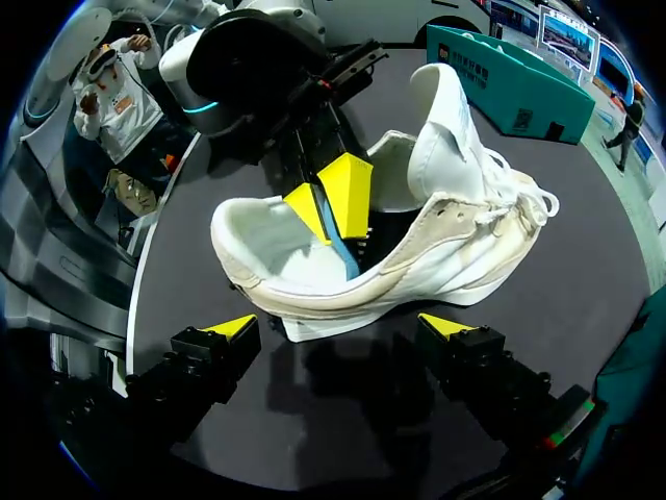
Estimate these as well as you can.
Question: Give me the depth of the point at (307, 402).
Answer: Maybe 14.7 centimetres.

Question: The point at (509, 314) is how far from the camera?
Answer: Roughly 15.0 centimetres from the viewpoint.

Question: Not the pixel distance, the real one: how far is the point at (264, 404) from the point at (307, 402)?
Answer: Somewhere around 4.1 centimetres.

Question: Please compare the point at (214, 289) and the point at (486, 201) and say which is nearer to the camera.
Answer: The point at (486, 201), by the look of it.

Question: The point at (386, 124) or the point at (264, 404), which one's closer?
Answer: That would be the point at (264, 404).

